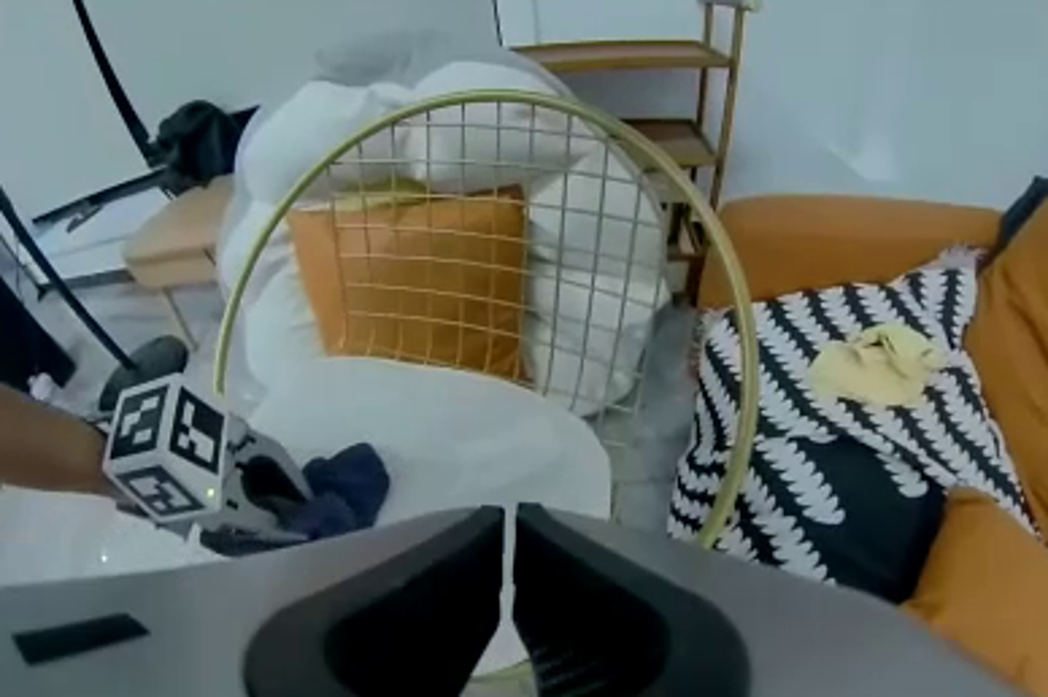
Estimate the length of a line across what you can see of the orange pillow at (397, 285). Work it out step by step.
Real size ≈ 39.2 cm
Endpoints: (303, 285), (525, 285)
Size in pixels = 525 − 303 = 222 px
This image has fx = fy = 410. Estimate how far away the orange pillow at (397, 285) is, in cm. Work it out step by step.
Depth = focal length × real size / size in pixels = 410 × 39.2 / 222 = 72.4 cm
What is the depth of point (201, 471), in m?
0.230
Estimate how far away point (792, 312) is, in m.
0.577
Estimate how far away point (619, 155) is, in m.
0.591
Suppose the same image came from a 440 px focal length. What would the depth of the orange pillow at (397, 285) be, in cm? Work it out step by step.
Depth = focal length × real size / size in pixels = 440 × 39.2 / 222 = 77.7 cm
